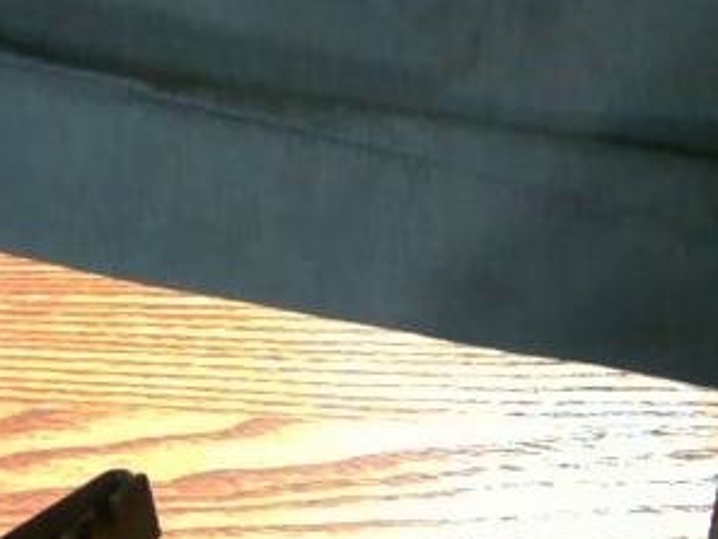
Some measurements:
Input: Estimate how far point x=470, y=332 lies from point x=629, y=339 in the physical scene.
Output: 3.5 centimeters
Input: Estimate how far point x=646, y=267 lies from point x=378, y=332 in the physical scene.
Output: 6.4 centimeters
Input: Estimate how far point x=487, y=433 lies from point x=504, y=465 in the physical scene.
Output: 0.8 centimeters
Input: From where this photo was taken, how far away is point x=487, y=433?
Output: 18.3 centimeters
Input: what depth is point x=504, y=465 at
Output: 18.3 centimeters
Input: Point x=146, y=414 is further than point x=646, y=267 by how much?
Output: 6.3 centimeters
Input: Could you check if point x=470, y=332 is closer to the camera than 8 centimeters? Yes or no?
Output: no
